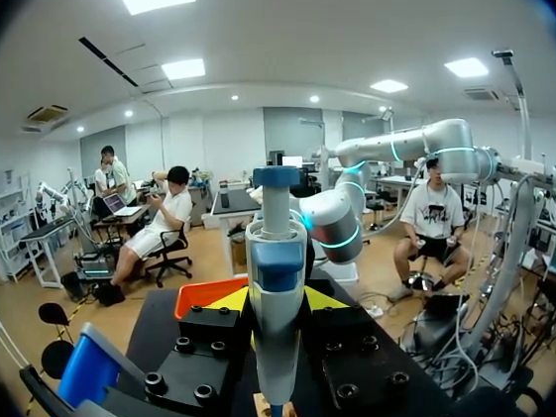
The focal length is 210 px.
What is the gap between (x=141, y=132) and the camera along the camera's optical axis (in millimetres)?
4247

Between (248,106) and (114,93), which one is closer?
(114,93)

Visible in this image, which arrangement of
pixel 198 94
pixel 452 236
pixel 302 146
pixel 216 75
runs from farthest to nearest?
pixel 302 146, pixel 198 94, pixel 216 75, pixel 452 236

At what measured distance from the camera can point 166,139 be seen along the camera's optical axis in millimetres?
4495

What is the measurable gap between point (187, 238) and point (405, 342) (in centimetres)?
326.1

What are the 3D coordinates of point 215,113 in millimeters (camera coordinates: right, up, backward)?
(-1538, 2366, -4683)

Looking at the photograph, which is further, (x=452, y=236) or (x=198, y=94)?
(x=198, y=94)

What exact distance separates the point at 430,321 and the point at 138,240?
2.44m

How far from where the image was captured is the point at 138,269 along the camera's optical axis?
204.6 centimetres

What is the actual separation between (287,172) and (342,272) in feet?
6.19

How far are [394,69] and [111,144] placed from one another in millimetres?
6484

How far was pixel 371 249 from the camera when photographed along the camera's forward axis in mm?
2554

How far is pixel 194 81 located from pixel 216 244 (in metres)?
2.73

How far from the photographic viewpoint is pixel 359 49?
79.88 inches

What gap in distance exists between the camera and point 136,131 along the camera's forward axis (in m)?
4.20

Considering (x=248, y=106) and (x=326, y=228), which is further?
(x=248, y=106)

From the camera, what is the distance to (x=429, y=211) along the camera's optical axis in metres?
1.33

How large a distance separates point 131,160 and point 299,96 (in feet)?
14.48

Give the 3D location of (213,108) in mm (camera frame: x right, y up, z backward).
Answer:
(-1547, 2429, -4517)

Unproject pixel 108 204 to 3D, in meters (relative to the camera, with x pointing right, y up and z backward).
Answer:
(-1.945, 0.051, -1.844)

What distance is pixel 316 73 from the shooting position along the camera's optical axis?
3060 millimetres

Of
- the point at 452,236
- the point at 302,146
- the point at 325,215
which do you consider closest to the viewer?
the point at 325,215

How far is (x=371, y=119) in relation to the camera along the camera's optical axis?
4.62 meters
